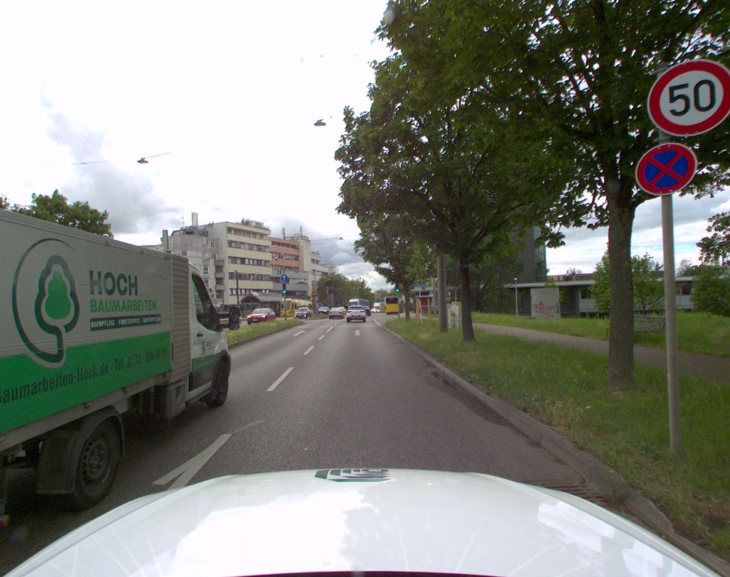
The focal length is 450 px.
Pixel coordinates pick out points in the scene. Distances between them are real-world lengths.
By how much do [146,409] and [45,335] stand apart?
1.85 metres

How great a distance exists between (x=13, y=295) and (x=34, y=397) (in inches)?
23.9

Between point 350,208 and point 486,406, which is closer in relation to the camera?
point 486,406

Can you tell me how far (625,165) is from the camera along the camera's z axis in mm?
6567

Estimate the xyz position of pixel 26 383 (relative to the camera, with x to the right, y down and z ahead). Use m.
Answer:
(-1.97, 0.54, 2.51)

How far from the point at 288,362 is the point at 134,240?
835cm

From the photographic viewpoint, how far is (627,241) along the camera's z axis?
255 inches

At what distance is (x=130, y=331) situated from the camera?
3751mm

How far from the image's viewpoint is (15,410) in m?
2.40

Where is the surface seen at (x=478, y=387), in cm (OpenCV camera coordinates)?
(181, 158, 728)

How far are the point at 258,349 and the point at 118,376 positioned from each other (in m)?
12.1

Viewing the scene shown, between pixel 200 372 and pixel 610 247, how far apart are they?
5.97m

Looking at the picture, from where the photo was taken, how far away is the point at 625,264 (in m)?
6.37

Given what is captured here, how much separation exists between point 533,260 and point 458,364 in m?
57.8

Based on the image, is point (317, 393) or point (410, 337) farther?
point (410, 337)

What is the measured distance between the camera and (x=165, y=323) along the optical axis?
15.5 feet

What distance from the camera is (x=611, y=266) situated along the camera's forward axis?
6541mm

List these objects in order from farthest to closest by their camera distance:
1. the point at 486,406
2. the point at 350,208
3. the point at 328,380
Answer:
the point at 350,208, the point at 328,380, the point at 486,406

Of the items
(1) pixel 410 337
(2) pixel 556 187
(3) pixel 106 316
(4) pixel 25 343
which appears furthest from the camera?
(1) pixel 410 337

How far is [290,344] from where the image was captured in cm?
1737

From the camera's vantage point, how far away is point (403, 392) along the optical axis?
7.68 metres

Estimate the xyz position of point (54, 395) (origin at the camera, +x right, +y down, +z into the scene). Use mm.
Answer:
(-1980, 671, 2757)
